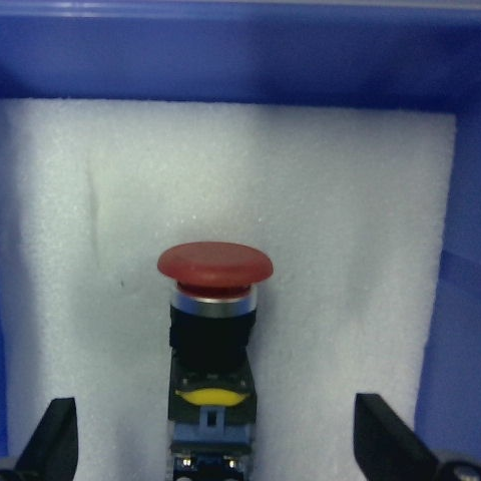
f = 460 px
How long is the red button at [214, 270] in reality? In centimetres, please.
3.6 cm, roughly.

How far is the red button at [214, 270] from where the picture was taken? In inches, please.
Estimated at 5.5 in.

